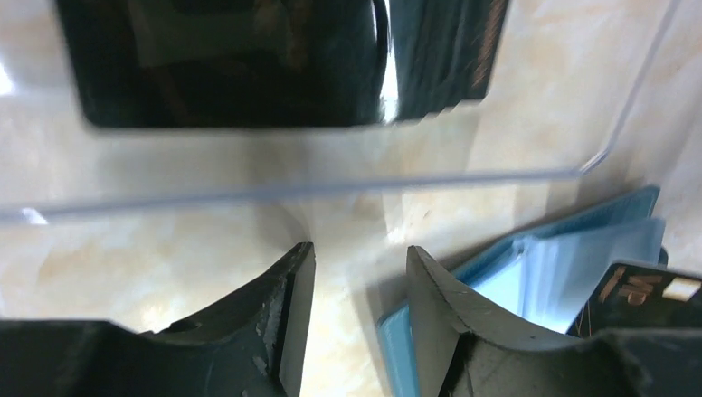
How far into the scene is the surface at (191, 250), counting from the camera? 13.7 centimeters
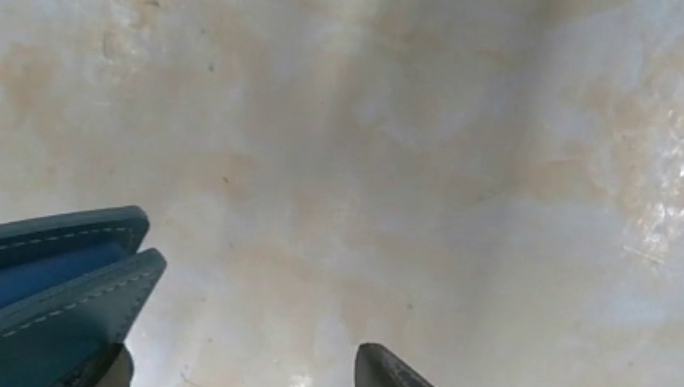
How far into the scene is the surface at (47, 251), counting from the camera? 11.4 centimeters
